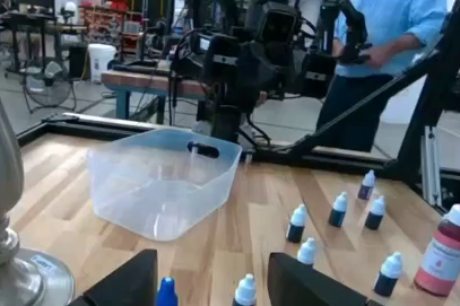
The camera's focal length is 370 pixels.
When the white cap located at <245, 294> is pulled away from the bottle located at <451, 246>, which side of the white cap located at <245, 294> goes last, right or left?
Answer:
right
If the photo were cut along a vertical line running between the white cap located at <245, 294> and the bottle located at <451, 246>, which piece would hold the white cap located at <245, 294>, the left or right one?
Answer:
left
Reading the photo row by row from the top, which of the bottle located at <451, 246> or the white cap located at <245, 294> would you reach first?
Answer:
the bottle
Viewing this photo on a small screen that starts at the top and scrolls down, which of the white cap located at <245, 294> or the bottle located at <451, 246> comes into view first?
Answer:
the bottle
